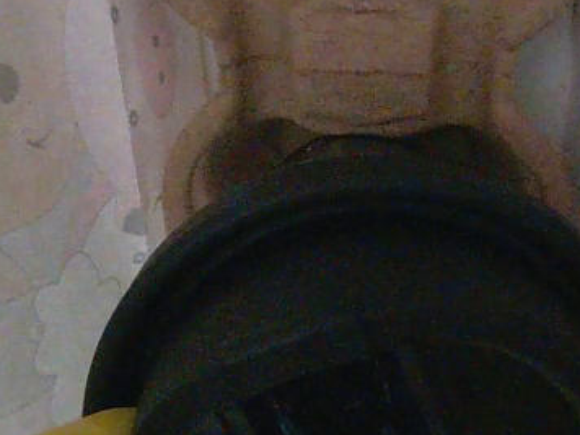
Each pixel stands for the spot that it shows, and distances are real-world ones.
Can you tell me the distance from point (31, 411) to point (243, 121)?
2.98 inches

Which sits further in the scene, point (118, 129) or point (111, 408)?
point (118, 129)

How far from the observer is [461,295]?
0.072 m

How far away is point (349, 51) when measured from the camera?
5.57 inches

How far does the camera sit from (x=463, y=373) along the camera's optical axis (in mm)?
74

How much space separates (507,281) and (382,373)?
0.019 m

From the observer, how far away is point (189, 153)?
155mm

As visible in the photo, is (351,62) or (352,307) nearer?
(352,307)

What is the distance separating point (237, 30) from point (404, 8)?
3.9cm

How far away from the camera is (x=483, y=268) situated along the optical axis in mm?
78

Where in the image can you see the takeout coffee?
(378,383)

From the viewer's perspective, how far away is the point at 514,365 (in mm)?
74

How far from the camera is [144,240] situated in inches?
6.22

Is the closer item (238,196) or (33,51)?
(238,196)

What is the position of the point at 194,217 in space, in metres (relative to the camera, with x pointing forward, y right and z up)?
(0.091, -0.013, 0.000)

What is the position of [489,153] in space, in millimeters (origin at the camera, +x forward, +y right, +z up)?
(147, 47, 15)

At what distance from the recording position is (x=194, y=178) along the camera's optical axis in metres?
0.157
